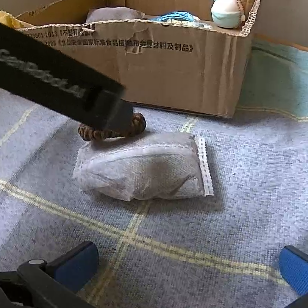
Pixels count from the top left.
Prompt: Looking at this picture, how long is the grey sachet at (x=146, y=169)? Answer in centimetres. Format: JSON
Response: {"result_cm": 9.1}

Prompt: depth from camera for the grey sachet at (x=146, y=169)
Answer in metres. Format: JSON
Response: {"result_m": 0.171}

